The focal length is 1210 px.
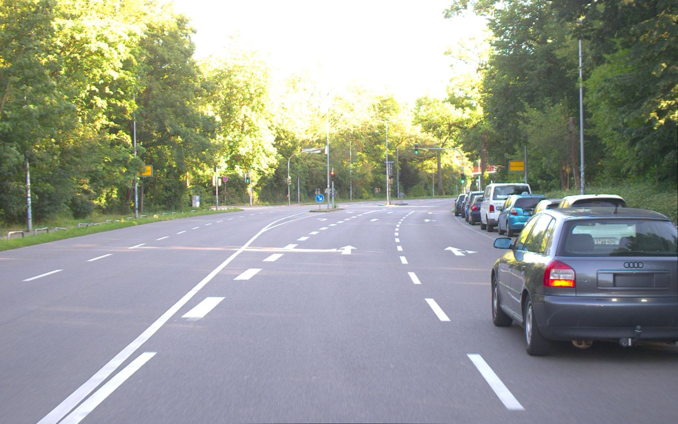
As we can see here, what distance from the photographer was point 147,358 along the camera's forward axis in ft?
35.9

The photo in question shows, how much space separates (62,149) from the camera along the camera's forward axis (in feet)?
171

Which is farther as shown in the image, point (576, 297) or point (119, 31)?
point (119, 31)

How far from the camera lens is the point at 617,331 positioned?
32.8 feet

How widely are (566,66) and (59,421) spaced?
6815 centimetres

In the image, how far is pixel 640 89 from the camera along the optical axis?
102ft

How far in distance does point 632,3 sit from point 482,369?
18.8 meters

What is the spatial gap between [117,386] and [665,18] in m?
21.3

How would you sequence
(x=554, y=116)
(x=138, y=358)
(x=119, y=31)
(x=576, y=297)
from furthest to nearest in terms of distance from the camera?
(x=119, y=31), (x=554, y=116), (x=138, y=358), (x=576, y=297)

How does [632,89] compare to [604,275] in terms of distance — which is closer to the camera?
[604,275]

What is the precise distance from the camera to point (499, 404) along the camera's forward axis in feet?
28.7

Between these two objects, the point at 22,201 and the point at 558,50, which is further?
the point at 558,50

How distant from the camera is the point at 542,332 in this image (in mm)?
11078

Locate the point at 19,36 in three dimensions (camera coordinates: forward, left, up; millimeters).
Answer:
(46656, 12245, 6539)

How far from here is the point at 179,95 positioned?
79.9m

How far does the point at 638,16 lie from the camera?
29.7 meters

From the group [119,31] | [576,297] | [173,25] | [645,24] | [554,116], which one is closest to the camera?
[576,297]

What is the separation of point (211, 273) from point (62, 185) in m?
33.8

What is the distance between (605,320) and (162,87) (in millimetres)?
71215

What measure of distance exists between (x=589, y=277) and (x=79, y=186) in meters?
51.0

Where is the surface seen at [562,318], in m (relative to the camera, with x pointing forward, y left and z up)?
(10.28, -1.92, -0.93)

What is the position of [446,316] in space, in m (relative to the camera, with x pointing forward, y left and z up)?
(14.86, -1.35, -1.33)

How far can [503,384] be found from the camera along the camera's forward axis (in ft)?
31.9
